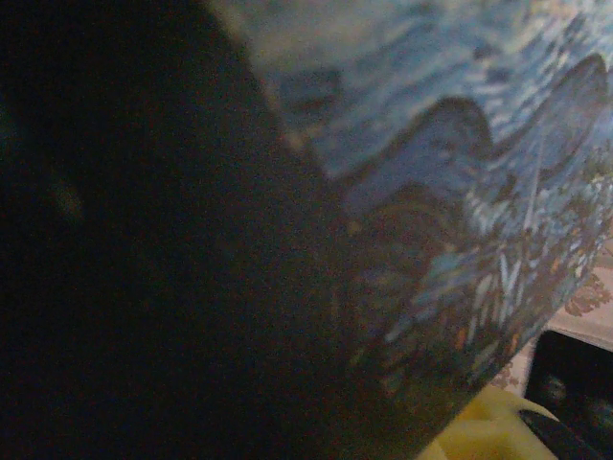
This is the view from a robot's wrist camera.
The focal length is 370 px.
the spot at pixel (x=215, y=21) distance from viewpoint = 3.2 centimetres
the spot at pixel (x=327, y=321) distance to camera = 4.6 centimetres
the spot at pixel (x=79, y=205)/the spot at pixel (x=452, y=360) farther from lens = the spot at pixel (x=452, y=360)
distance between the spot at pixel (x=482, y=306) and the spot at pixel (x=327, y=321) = 3.2 centimetres
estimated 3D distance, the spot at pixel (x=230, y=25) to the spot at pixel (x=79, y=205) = 2.0 centimetres
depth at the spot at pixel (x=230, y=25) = 3.2 centimetres
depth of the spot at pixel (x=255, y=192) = 3.7 centimetres
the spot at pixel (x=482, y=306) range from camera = 6.3 centimetres
